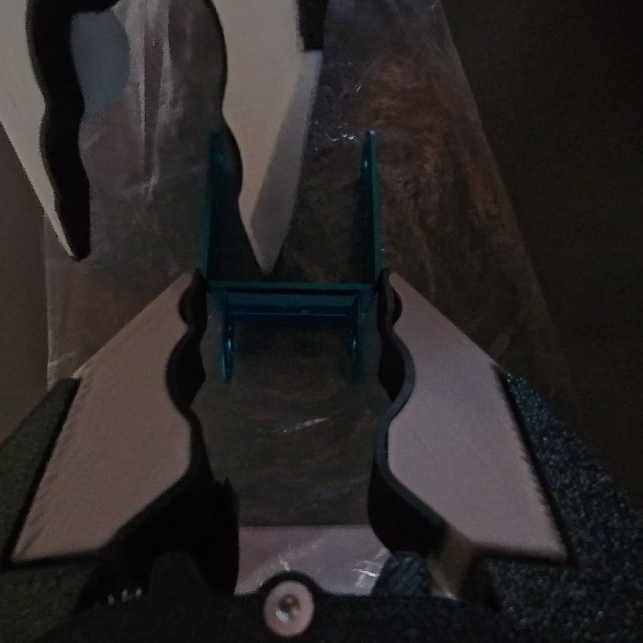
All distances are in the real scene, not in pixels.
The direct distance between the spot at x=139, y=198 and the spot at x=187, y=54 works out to 7 cm.
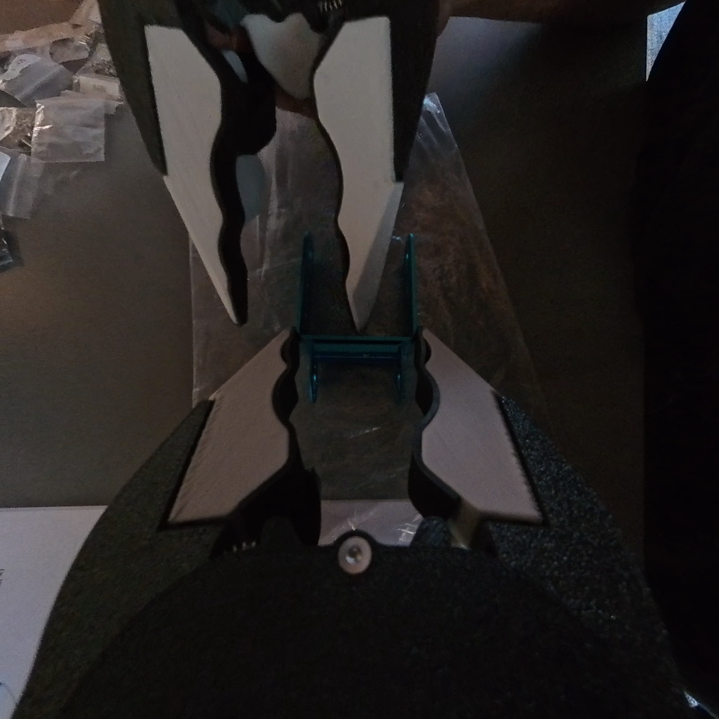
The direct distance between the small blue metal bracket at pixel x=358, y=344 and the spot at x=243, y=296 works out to 6 cm.
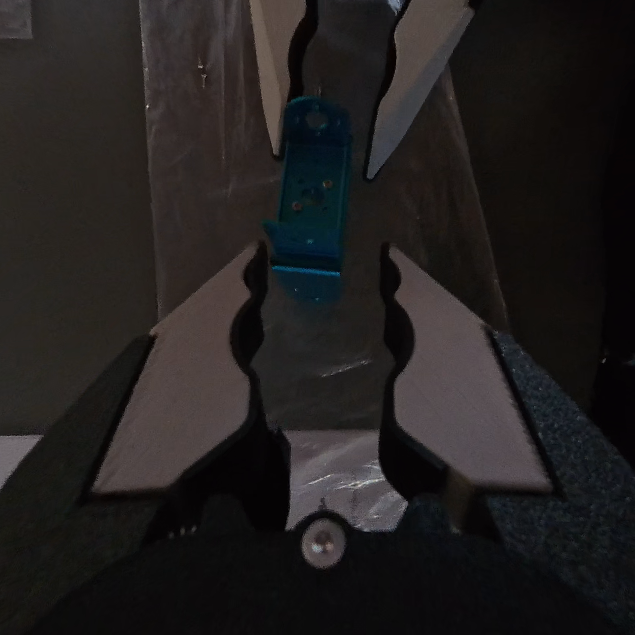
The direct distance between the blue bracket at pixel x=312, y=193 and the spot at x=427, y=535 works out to 11 cm.
